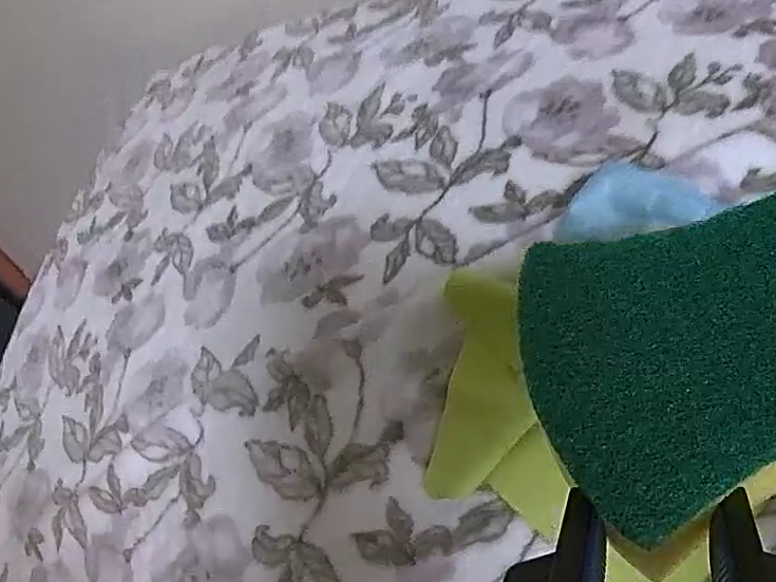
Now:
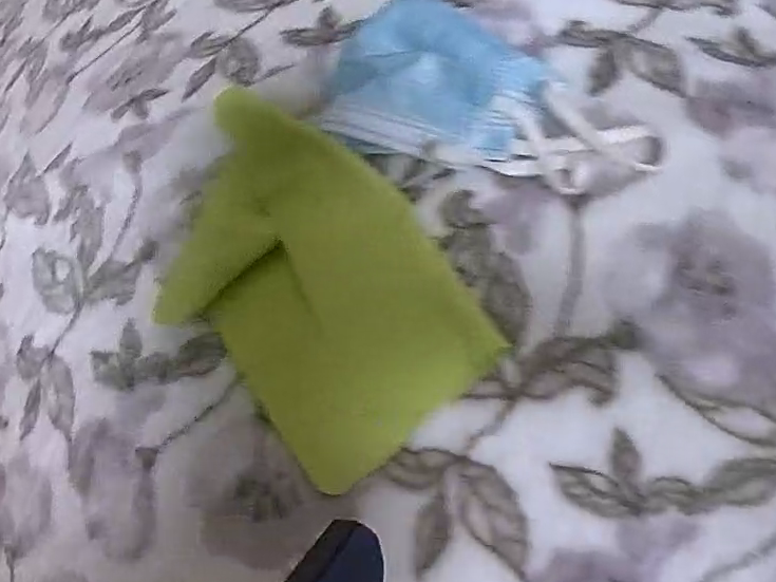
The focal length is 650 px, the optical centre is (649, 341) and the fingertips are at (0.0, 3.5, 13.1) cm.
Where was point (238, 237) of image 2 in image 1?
[504, 409]
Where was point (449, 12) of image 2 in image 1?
[655, 180]
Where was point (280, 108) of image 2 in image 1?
[516, 287]
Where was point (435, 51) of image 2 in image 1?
[658, 217]
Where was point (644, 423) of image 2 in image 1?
out of view
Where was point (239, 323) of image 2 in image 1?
[521, 487]
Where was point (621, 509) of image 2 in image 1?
out of view
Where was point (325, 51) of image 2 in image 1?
[533, 226]
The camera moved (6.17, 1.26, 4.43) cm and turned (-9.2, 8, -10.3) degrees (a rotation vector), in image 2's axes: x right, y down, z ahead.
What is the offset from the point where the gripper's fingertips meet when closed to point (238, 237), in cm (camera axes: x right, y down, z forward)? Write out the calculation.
Match in image 1: (504, 409)
Lens distortion: too large to triangulate
Estimated depth ≈ 21.5 cm
Right of the camera ≈ -16.1 cm
Down from the camera ≈ -4.1 cm
From the fingertips = (right, down, depth) - fingertips = (-16.1, -4.1, 21.5) - (0.0, 3.5, 13.1) = (-16.1, -7.6, 8.4) cm
Is that point where the fingertips would close? no
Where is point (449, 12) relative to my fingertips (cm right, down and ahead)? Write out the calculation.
Match in image 1: (655, 180)
Lens distortion: too large to triangulate
Estimated depth ≈ 22.9 cm
Right of the camera ≈ -8.1 cm
Down from the camera ≈ -13.3 cm
From the fingertips = (right, down, depth) - fingertips = (-8.1, -13.3, 22.9) - (0.0, 3.5, 13.1) = (-8.1, -16.8, 9.8) cm
Is that point where the fingertips would close? no
